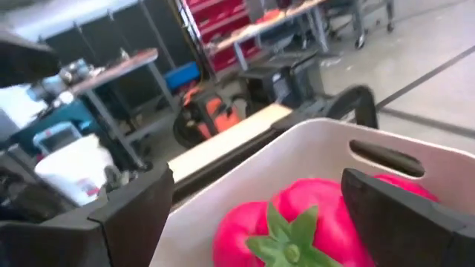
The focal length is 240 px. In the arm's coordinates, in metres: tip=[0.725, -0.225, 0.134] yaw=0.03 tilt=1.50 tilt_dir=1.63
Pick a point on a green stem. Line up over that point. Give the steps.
Green stem: at (297, 222)
Where the gripper would land: (283, 218)
Gap right in the picture ≈ 0.006 m
Gap up in the picture ≈ -0.004 m
Picture right, in the arm's axes = (cos(yaw), sin(yaw)) = (cos(0.03), sin(0.03)) = (1.000, 0.030)
Picture up, in the arm's axes = (-sin(yaw), cos(yaw)) = (-0.030, 1.000)
Move = gap right × picture right + gap up × picture up = 0.006 × (1.000, 0.030) + (-0.004) × (-0.030, 1.000) = (0.006, -0.004) m
Target = tip + move = (0.725, -0.225) + (0.006, -0.004) = (0.731, -0.229) m
Length of the move = √(0.006² + (-0.004)²) = 0.007 m
Lined up to begin with (within 0.02 m)? 0.007 < 0.02, so yes
